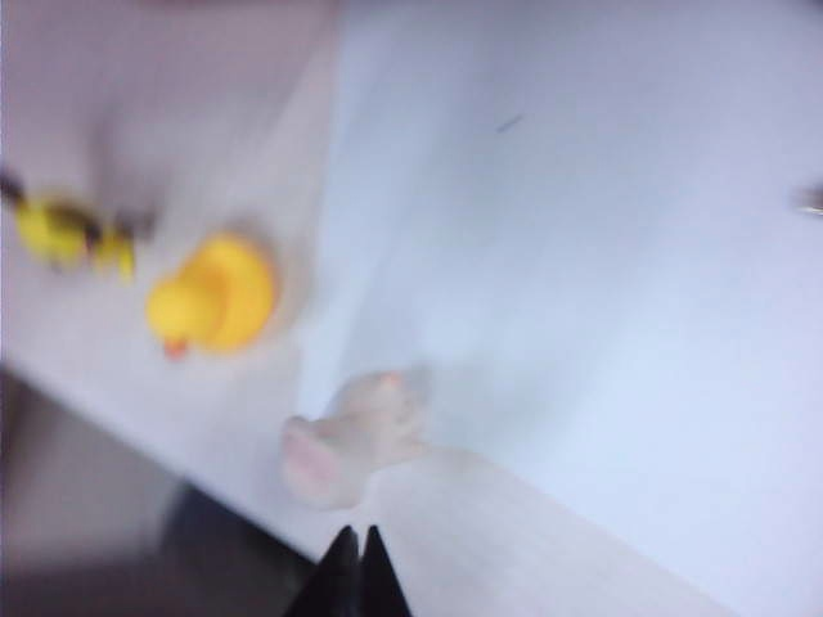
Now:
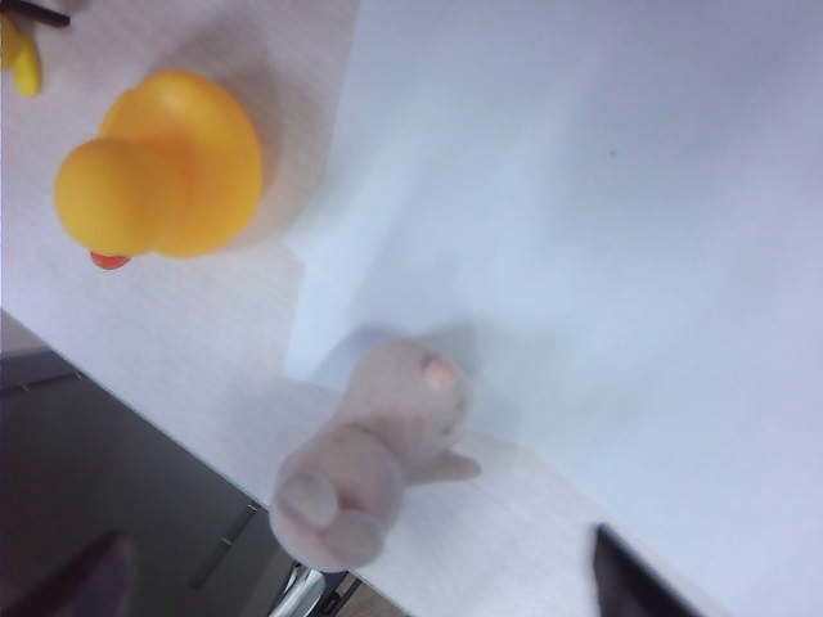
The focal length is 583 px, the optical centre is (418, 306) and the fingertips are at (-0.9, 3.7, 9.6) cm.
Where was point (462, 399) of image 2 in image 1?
[410, 400]
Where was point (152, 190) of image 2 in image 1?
[203, 304]
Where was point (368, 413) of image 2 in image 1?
[342, 409]
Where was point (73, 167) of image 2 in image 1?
[157, 294]
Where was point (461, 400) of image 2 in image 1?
[408, 399]
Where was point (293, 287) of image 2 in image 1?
[297, 365]
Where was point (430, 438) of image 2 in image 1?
[388, 425]
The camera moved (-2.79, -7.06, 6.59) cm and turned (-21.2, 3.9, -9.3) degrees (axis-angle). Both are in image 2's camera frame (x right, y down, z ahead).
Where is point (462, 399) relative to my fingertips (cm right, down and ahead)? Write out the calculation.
In image 1: (410, 400)
Lens distortion: small
Without the rotation = (410, 400) rotated by (21.2, -3.9, 9.3) degrees = (372, 177)
Parallax in y = 177 - 399 = -222 px
Pixels from centre = 177 - 306 = -129 px
Depth = (focal length * move down - pixels from centre * move ahead) / parallax = (583 * (-7.06) - (-129) * 6.59) / (-222) = (-4115.98 - (-850.11)) / (-222) = -3265.87 / (-222) = 14.7 cm
Right of the camera = (x - centre x) * depth / focal length = (462 - 418) * 14.7 / 583 = 1.1 cm
Down from the camera = (y - centre y) * depth / focal length = (399 - 306) * 14.7 / 583 = 2.3 cm
From the fingertips = (right, down, depth) - fingertips = (1.1, 2.3, 14.7) - (-0.9, 3.7, 9.6) = (2.0, -1.4, 5.1) cm
Between the fingers? no
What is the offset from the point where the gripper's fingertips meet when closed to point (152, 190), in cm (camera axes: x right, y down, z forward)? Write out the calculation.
In image 1: (203, 304)
Lens distortion: small
Without the rotation = (203, 304) rotated by (21.2, -3.9, 9.3) degrees = (158, 31)
Parallax in y = 31 - 190 = -159 px
Pixels from centre = 31 - 306 = -275 px
Depth = (focal length * move down - pixels from centre * move ahead) / parallax = (583 * (-7.06) - (-275) * 6.59) / (-159) = (-4115.98 - (-1812.25)) / (-159) = -2303.73 / (-159) = 14.5 cm
Right of the camera = (x - centre x) * depth / focal length = (152 - 418) * 14.5 / 583 = -6.6 cm
Down from the camera = (y - centre y) * depth / focal length = (190 - 306) * 14.5 / 583 = -2.9 cm
From the fingertips = (right, down, depth) - fingertips = (-6.6, -2.9, 14.5) - (-0.9, 3.7, 9.6) = (-5.7, -6.6, 4.9) cm
Between the fingers? no
